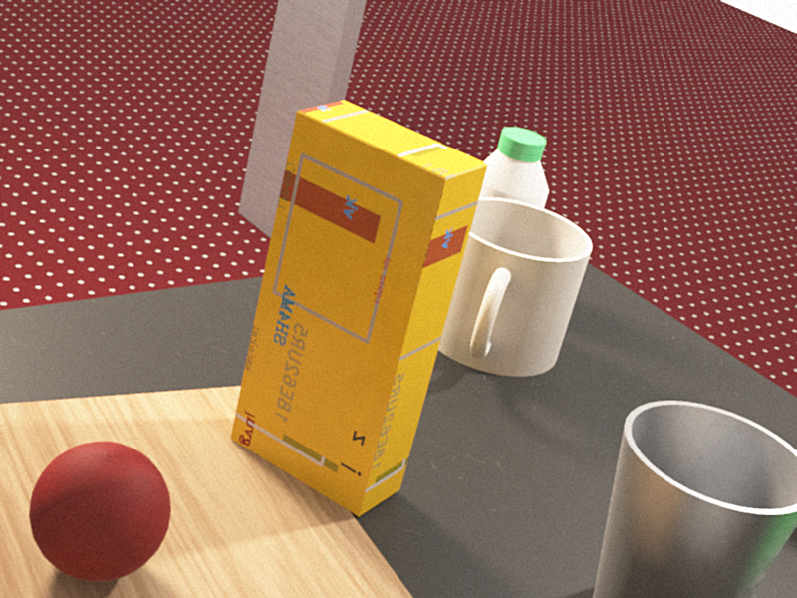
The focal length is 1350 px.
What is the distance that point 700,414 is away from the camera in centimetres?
64.0

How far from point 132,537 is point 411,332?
15.8 centimetres

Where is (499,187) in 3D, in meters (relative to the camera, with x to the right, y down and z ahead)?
(0.067, -0.074, 0.898)

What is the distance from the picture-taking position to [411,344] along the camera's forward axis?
626 millimetres

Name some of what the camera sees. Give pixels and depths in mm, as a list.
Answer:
- box (354, 301): 628 mm

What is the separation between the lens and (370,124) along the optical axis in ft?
2.049

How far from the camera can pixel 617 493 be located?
1.990 feet

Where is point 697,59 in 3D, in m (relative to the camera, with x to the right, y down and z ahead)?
(1.029, -0.824, 4.629)

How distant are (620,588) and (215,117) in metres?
2.537

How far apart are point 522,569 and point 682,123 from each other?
3.360 m

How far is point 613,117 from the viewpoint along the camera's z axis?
3760mm

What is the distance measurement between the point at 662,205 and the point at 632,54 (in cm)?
143.0

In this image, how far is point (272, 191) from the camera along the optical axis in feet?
8.161

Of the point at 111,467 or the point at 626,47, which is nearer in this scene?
the point at 111,467

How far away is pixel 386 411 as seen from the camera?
24.97 inches

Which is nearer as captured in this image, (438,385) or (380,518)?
(380,518)

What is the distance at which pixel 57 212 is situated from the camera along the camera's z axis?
241.0 centimetres

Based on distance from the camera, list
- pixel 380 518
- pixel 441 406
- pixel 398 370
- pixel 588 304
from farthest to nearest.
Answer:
1. pixel 588 304
2. pixel 441 406
3. pixel 380 518
4. pixel 398 370
